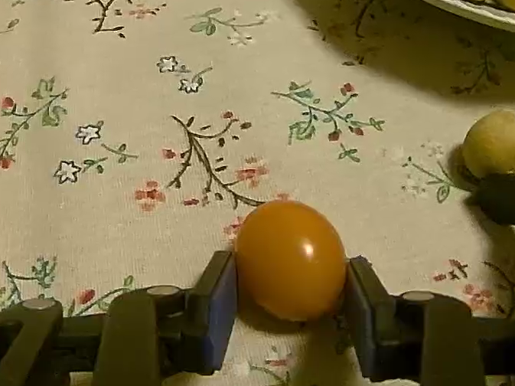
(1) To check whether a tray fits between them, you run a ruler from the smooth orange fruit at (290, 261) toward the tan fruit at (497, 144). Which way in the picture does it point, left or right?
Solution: Right
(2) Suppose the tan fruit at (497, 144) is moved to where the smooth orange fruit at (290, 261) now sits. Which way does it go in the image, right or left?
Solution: Left
